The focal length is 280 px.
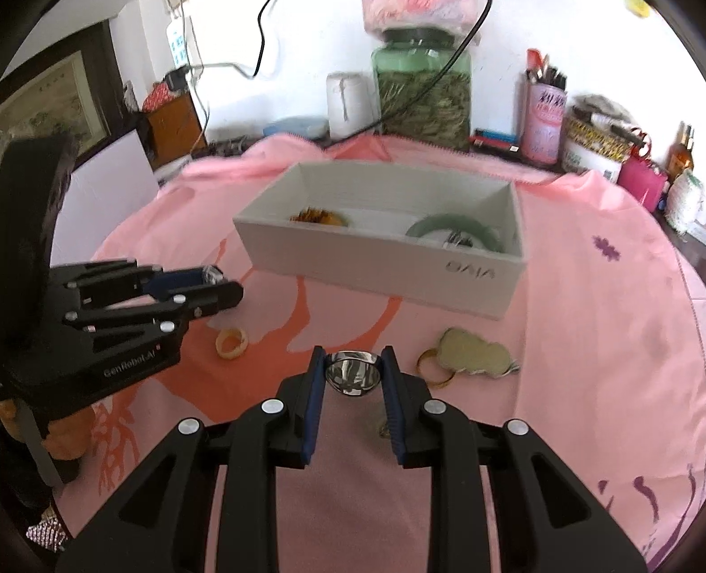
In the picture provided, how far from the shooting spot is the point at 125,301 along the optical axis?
13.3 centimetres

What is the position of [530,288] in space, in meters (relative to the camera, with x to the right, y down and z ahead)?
(0.120, 0.001, 0.158)

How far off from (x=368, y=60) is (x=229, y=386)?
481 millimetres

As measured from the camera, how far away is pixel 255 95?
455mm

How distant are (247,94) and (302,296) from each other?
54.3cm

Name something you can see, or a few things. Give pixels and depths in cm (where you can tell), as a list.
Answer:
- pale jade pendant (475, 359): 12.9 cm
- white panel (103, 196)
- yellow ring (232, 344)
- gold ring (433, 375)

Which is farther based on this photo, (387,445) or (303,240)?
(303,240)

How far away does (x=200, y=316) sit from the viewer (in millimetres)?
136

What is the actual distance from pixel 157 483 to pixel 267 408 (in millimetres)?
41

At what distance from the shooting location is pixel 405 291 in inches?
6.43

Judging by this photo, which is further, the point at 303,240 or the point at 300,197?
the point at 300,197

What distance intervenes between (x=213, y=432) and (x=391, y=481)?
80 millimetres

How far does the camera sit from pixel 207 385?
14.1 centimetres

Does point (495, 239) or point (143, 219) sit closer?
point (495, 239)

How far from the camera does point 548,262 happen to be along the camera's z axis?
171 mm

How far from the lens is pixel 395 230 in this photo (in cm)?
21.3

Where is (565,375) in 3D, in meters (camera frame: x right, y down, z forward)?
(0.119, 0.050, 0.114)

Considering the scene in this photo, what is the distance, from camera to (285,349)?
15.4 cm
